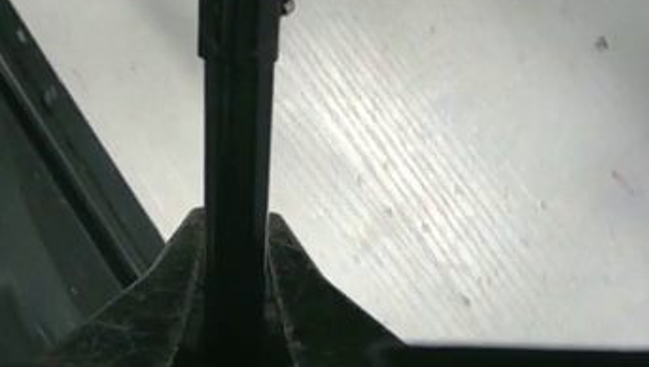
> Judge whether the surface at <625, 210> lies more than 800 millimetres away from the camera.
Nope
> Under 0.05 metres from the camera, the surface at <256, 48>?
Nope
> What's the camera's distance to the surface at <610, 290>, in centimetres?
34.8 centimetres
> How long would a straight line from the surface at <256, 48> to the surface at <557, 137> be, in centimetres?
28.3 centimetres
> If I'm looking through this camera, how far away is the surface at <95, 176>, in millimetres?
437 millimetres
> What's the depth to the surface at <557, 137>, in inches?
13.7 inches
